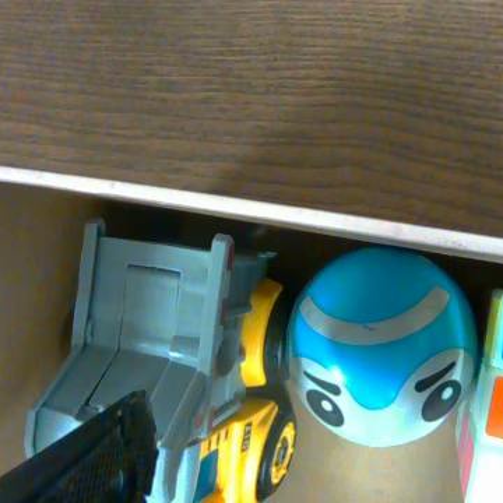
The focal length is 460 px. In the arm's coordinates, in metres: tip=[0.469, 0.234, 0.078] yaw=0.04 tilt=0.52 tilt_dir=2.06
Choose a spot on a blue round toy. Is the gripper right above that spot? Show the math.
Blue round toy: at (382, 330)
Spot straight below the gripper: (343, 386)
Gap right in the image ≈ 0.010 m
Gap up in the image ≈ 0.015 m
Image right, in the arm's axes = (cos(yaw), sin(yaw)) = (cos(0.04), sin(0.04)) = (0.999, 0.040)
Image up, in the arm's axes = (-sin(yaw), cos(yaw)) = (-0.040, 0.999)
Move = gap right × image right + gap up × image up = 0.010 × (0.999, 0.040) + 0.015 × (-0.040, 0.999) = (0.009, 0.015) m
Goal = tip + move = (0.469, 0.234) + (0.009, 0.015) = (0.478, 0.249) m
Length of the move = √(0.009² + 0.015²) = 0.017 m
Lined up (within 0.02 m)? 0.017 < 0.02, so yes
